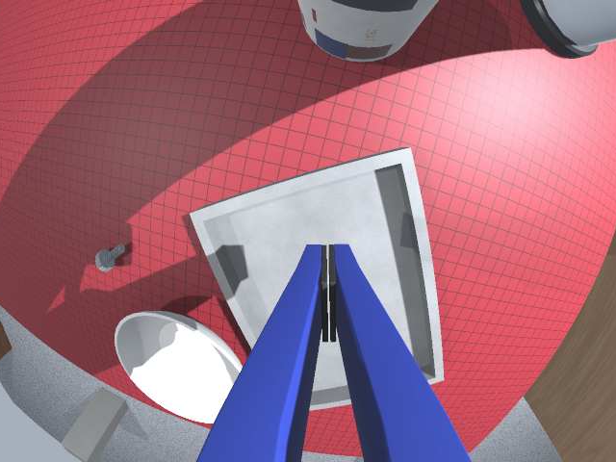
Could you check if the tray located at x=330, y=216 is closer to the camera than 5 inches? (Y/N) N
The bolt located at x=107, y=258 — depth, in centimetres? 20.2 centimetres
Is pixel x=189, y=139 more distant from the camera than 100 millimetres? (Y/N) Y
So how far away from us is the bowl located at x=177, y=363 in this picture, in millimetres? 243 millimetres
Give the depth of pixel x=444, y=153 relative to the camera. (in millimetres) 170 millimetres
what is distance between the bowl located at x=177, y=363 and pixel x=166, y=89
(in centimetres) 24.8 centimetres
